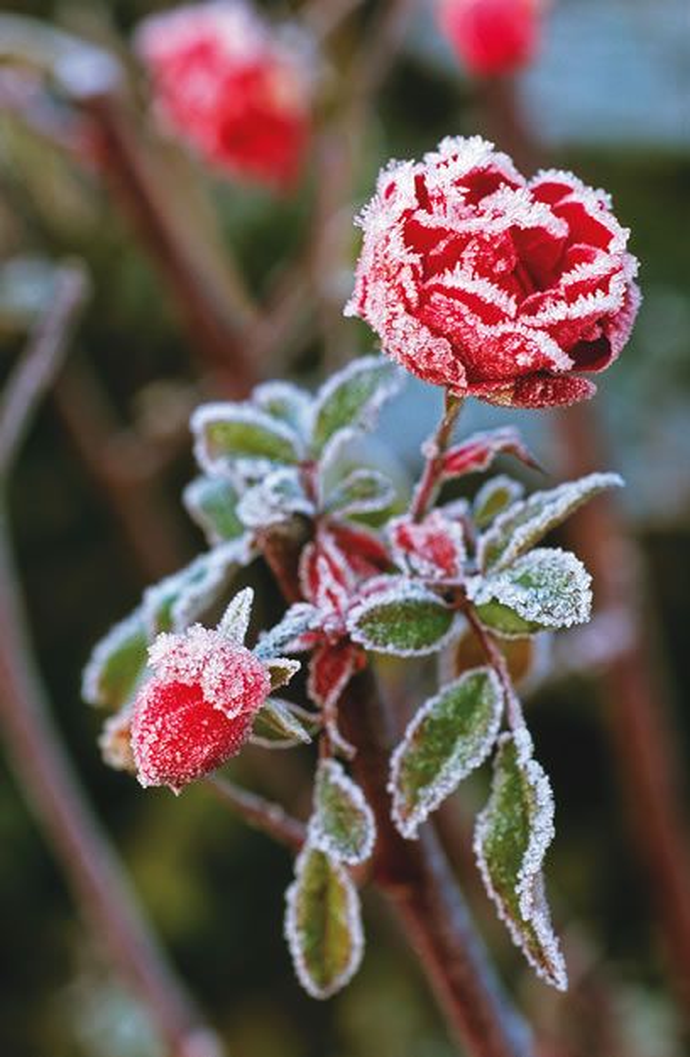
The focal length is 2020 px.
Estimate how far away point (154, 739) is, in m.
0.274
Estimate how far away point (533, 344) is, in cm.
27.6
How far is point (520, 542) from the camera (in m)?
0.310
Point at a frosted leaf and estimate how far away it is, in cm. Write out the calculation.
Pixel: (520, 853)
Endpoints: (506, 734), (547, 981)
Size in the image = sqrt((547 - 506)**2 + (981 - 734)**2) = 250 px
Actual size ~ 3.7 cm
Distance = focal length * actual size / size in the image = 2020 * 3.7 / 250 = 29.9 cm
